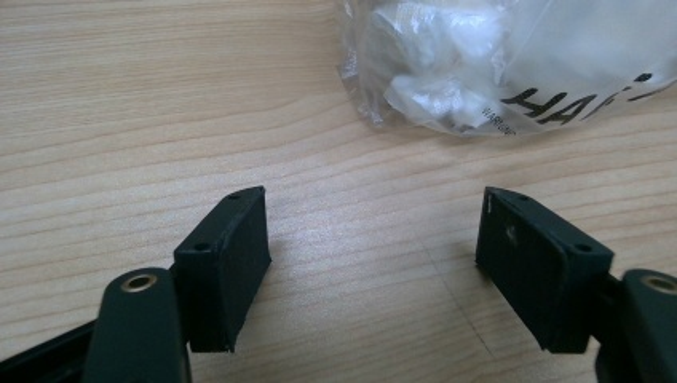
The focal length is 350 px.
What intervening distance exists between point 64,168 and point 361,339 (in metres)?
0.119

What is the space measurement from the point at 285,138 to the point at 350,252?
0.167 ft

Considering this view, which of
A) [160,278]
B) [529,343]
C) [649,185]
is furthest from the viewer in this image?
[649,185]

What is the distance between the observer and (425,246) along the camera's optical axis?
0.108m

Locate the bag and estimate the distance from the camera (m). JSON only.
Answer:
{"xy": [513, 66], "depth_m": 0.095}

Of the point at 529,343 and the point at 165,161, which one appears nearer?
the point at 529,343

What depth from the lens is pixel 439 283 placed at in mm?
103

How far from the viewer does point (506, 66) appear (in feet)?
0.318

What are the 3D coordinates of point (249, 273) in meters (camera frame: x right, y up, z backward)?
(-0.020, -0.018, -0.078)

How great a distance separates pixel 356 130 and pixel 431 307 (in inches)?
2.68

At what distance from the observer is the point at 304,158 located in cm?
12.5

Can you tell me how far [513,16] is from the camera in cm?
9.5

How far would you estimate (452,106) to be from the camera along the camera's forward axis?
0.110m

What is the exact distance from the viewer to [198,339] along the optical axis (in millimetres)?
68

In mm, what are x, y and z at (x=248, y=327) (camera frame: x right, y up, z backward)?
(-25, -38, -97)

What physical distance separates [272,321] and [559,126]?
4.08 inches

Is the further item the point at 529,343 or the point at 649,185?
the point at 649,185

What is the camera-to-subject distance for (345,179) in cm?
12.1
